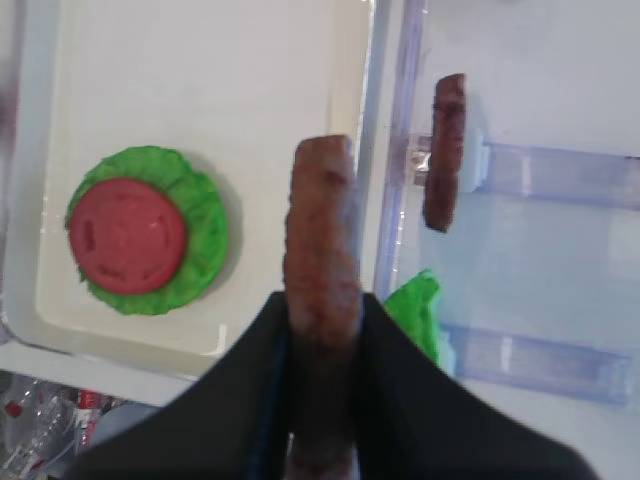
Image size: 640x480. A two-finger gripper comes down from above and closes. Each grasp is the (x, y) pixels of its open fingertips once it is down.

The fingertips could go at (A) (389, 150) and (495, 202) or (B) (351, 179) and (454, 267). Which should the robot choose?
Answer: A

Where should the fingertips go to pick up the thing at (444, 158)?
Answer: [[406, 150], [479, 154]]

